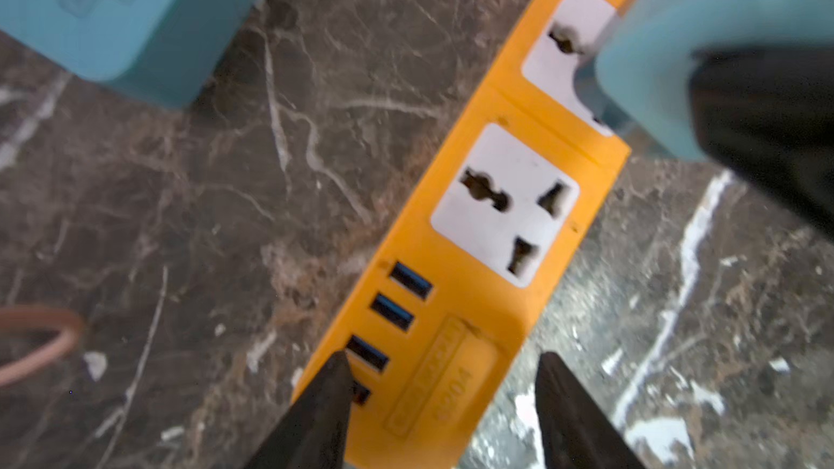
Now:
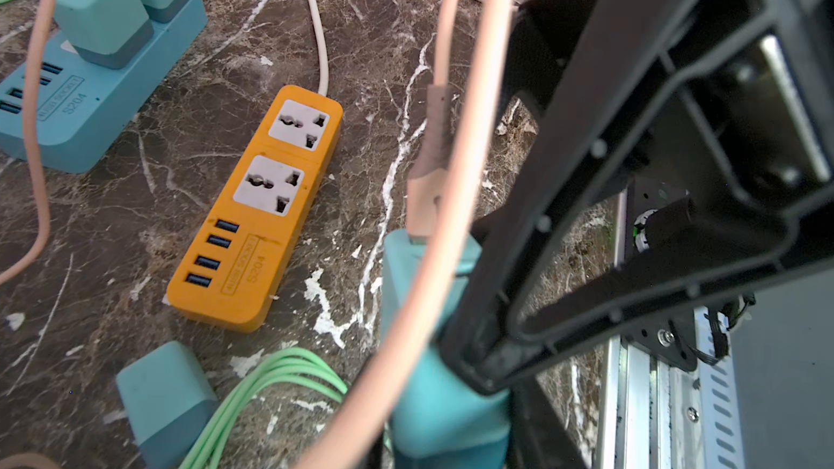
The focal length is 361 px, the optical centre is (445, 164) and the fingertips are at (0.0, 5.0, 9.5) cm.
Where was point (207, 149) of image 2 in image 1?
[377, 92]
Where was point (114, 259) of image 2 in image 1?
[224, 291]
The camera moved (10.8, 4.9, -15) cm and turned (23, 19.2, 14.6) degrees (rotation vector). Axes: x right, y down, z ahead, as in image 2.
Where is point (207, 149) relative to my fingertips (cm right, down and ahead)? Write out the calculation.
Same point in image 1: (377, 92)
Lens distortion: small
With the camera's turn undone = (377, 92) rotated by (-23, -19.2, -14.6) degrees = (236, 279)
Shift in y = 279 − 149 = 130 px
Pixels from centre = 279 − 164 = 115 px
Depth = (focal length × move down − pixels from centre × move ahead) / shift = (361 × 4.9 − 115 × (-15)) / 130 = (1768.9 − (-1725)) / 130 = 3493.9 / 130 = 26.9 cm
Right of the camera = (x − centre x) × depth / focal length = (207 − 445) × 26.9 / 361 = -17.7 cm
Down from the camera = (y − centre y) × depth / focal length = (149 − 164) × 26.9 / 361 = -1.1 cm
From the fingertips = (right, down, depth) − fingertips = (-17.7, -1.1, 26.9) − (0.0, 5.0, 9.5) = (-17.7, -6.1, 17.4) cm
If I closed now, would that point be between the fingertips? no
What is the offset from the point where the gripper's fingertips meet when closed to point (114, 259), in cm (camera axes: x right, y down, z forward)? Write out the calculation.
Same point in image 1: (224, 291)
Lens distortion: small
With the camera's turn undone = (224, 291) rotated by (-23, -19.2, -14.6) degrees = (-50, 743)
Shift in y = 743 − 259 = 484 px
Pixels from centre = 743 − 164 = 579 px
Depth = (focal length × move down − pixels from centre × move ahead) / shift = (361 × 4.9 − 579 × (-15)) / 484 = (1768.9 − (-8685)) / 484 = 10453.9 / 484 = 21.6 cm
Right of the camera ≈ -19.8 cm
Down from the camera ≈ 5.3 cm
From the fingertips = (right, down, depth) − fingertips = (-19.8, 5.3, 21.6) − (0.0, 5.0, 9.5) = (-19.8, 0.3, 12.1) cm
If I closed now, would that point be between the fingertips? no
